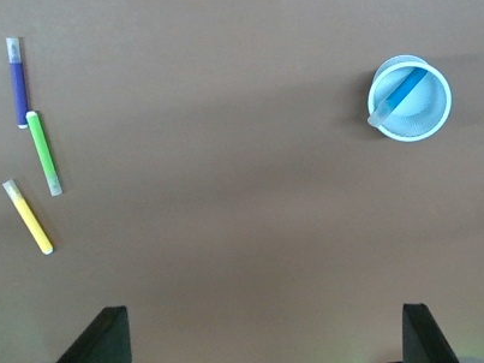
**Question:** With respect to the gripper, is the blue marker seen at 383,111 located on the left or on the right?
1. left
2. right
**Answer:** 2

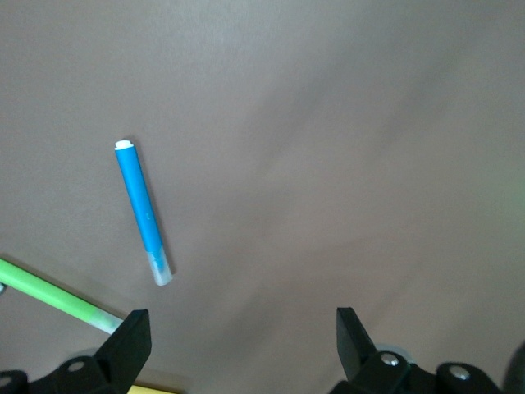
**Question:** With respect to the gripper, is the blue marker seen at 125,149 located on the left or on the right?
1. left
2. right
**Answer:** 1

